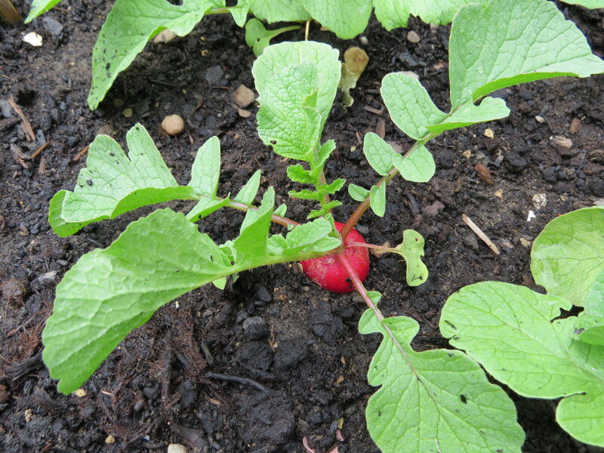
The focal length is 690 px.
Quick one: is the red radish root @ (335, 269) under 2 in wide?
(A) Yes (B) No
(A) Yes
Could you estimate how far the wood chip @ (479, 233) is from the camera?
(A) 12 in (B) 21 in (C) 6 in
(A) 12 in
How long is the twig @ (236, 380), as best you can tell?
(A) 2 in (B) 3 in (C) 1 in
(C) 1 in
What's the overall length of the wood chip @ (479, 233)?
1 in
